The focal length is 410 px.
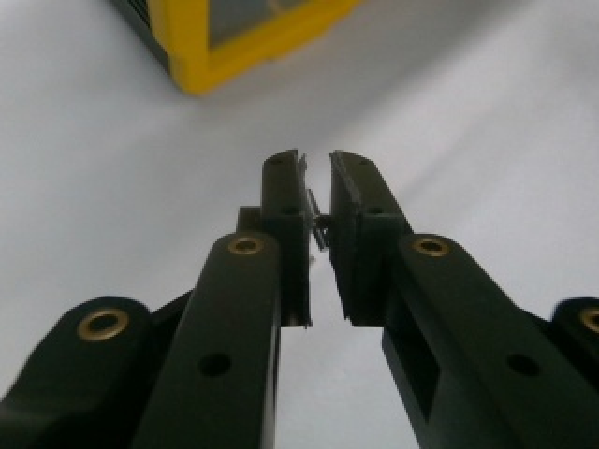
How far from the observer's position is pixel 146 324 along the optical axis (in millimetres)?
64

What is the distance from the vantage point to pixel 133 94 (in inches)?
10.72

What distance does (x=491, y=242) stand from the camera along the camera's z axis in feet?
0.97

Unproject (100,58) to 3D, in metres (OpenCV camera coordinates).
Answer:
(-0.137, -0.114, 0.275)

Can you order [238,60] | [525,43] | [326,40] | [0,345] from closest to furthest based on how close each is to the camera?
[0,345], [238,60], [326,40], [525,43]

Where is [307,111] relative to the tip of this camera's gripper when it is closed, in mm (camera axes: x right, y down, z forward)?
(3, -78, 190)

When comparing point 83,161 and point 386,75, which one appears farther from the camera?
point 386,75

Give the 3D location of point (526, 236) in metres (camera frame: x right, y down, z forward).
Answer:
(0.169, 0.009, 0.304)

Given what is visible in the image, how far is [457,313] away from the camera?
6.3 cm

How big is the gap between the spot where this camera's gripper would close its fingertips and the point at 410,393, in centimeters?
5.1

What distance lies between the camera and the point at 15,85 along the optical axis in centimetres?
25.7

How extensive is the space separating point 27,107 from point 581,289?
1.318 feet

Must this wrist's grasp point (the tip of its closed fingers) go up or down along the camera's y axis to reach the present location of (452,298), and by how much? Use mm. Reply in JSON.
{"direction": "down", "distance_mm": 17}

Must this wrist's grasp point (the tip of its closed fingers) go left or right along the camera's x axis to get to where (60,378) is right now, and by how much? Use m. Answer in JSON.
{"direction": "left", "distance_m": 0.034}

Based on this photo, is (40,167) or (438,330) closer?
(438,330)

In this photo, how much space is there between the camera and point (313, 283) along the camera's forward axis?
0.844 ft

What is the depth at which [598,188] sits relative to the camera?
1.098 feet

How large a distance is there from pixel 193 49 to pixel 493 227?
23.7cm

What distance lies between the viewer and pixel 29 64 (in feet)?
0.86

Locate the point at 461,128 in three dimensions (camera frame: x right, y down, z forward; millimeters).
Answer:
(128, -76, 323)

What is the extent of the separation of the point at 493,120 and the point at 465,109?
2.5 cm

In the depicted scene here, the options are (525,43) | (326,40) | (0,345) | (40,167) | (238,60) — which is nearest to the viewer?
(0,345)

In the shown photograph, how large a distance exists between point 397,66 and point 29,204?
28.2 cm

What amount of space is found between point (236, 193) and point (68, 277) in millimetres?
110

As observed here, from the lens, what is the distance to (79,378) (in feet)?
0.17

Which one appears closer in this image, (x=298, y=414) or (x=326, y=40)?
(x=298, y=414)

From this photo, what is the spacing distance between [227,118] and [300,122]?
0.05 meters
